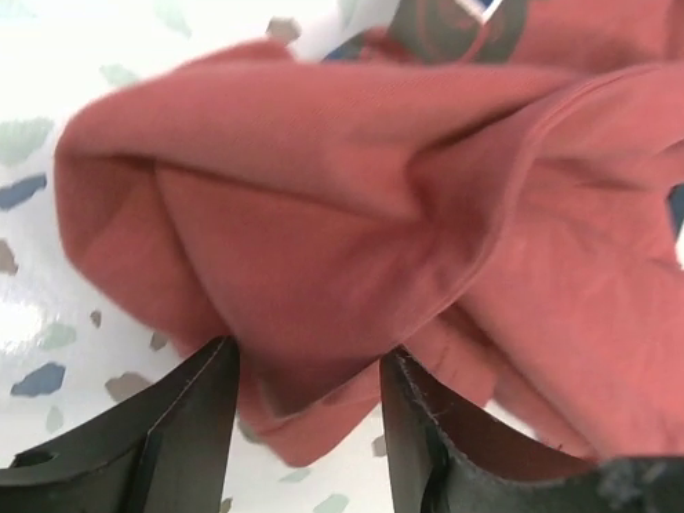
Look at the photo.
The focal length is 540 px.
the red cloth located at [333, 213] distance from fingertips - 1.5 in.
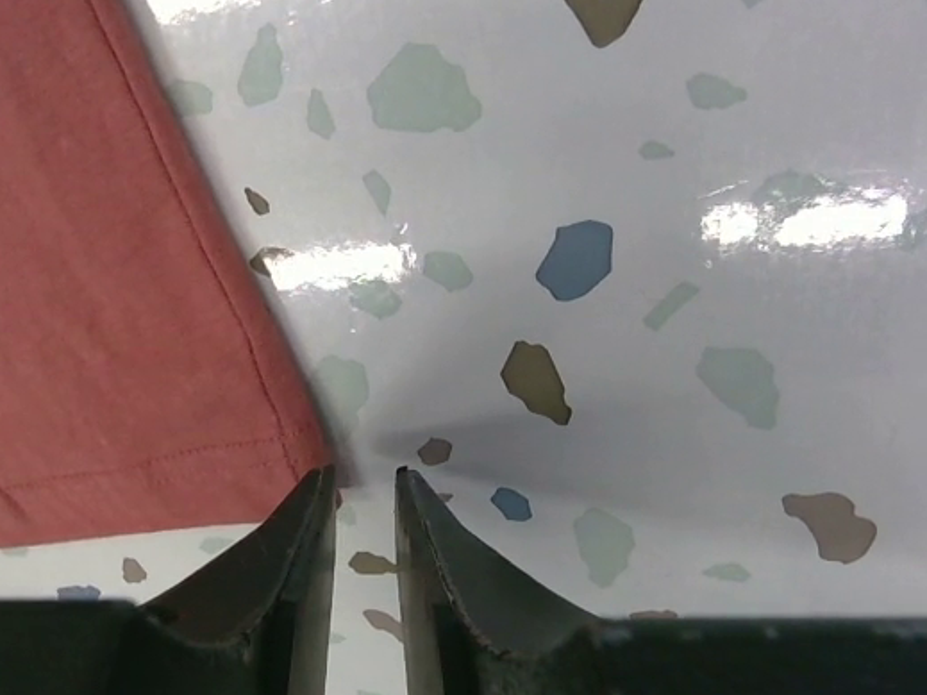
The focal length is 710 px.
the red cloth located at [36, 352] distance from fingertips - 3.7 in.
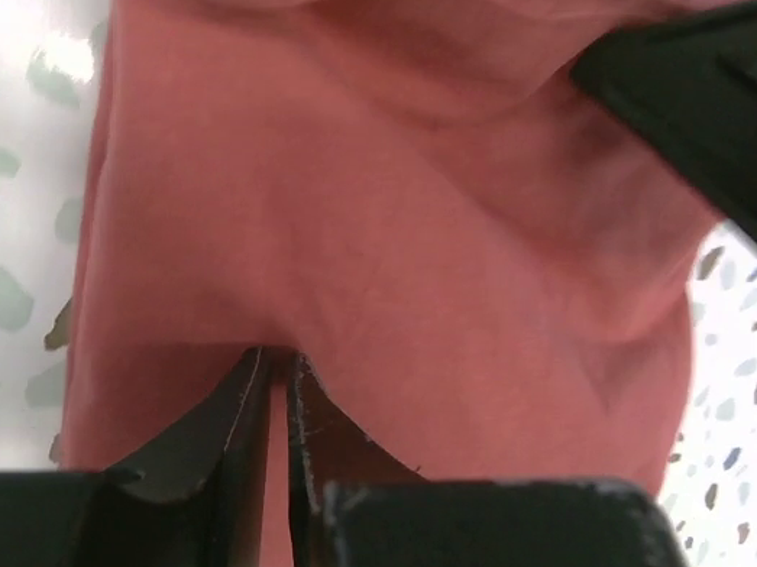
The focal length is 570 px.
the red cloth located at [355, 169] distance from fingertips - 2.1 in.
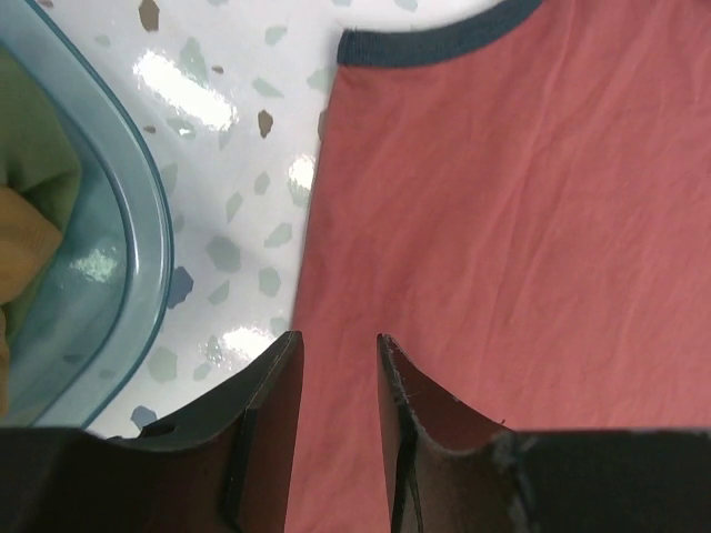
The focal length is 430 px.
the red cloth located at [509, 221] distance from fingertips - 6.0 in.
